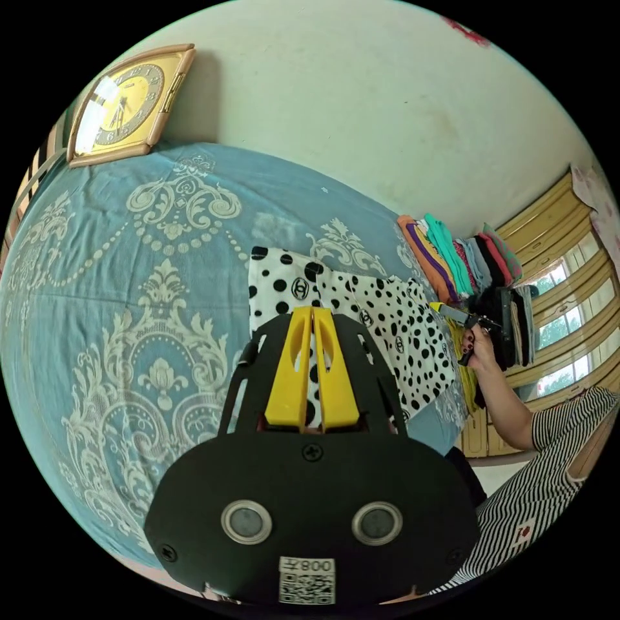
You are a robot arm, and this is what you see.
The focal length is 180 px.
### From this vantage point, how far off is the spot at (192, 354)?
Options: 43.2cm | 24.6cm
24.6cm

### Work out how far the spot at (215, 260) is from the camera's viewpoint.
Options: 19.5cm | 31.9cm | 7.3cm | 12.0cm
31.9cm

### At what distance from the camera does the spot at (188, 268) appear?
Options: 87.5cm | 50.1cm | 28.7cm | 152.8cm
28.7cm

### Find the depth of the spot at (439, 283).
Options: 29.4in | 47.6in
29.4in

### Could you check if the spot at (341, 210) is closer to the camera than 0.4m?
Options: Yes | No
No

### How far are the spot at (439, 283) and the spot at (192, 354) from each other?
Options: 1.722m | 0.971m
0.971m

